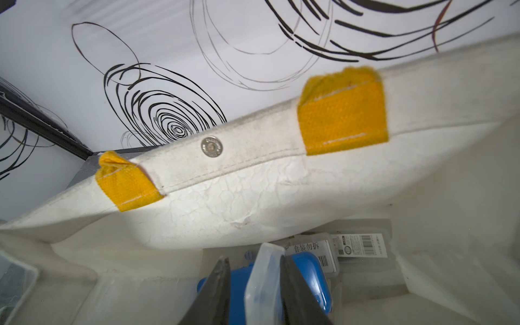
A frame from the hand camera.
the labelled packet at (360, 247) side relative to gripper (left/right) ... right
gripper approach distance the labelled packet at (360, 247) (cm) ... 8.6
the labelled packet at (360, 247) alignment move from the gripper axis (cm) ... 12.3 to the right; 9.1 down
